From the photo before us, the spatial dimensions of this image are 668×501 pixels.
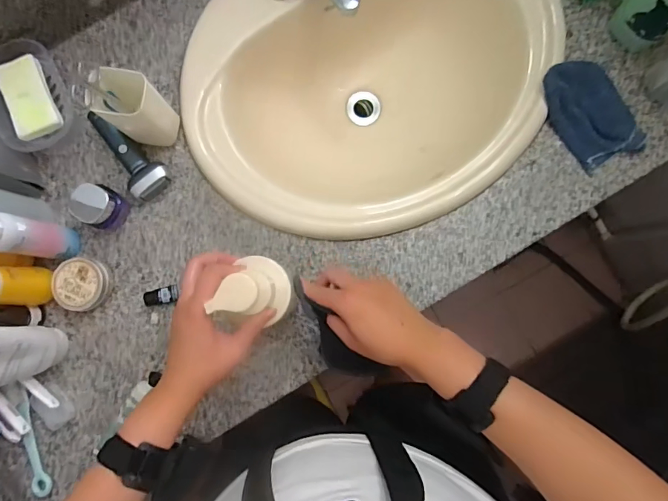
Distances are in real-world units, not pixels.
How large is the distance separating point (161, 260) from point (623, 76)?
0.665 m

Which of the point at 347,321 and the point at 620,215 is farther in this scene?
the point at 620,215

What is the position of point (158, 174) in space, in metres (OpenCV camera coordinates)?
(-0.232, -0.101, 0.579)

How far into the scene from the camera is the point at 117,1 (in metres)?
0.617

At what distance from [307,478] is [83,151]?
521mm

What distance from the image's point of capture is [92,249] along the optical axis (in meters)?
0.600

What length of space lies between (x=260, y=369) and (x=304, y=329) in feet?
0.255

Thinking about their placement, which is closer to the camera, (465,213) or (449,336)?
(449,336)

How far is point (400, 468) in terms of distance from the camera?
1.245 feet

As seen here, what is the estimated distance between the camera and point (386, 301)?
1.490ft

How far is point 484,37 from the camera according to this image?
64.7 cm

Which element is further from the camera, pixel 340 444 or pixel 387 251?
pixel 387 251

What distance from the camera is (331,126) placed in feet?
2.524

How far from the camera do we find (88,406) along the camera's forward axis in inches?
22.78

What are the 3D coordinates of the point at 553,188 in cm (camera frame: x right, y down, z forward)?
(28.9, -8.3, 60.2)

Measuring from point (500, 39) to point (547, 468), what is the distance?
54.3 centimetres

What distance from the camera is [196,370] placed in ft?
1.352

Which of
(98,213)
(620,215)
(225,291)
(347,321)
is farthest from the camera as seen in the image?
(620,215)

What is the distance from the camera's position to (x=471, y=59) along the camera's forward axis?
0.666 metres

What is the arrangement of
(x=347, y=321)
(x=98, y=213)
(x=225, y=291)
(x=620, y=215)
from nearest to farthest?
1. (x=225, y=291)
2. (x=347, y=321)
3. (x=98, y=213)
4. (x=620, y=215)

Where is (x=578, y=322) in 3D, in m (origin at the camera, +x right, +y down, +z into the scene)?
(0.697, 0.204, 1.319)

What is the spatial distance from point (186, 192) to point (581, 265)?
1.194 meters

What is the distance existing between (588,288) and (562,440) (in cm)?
110.5
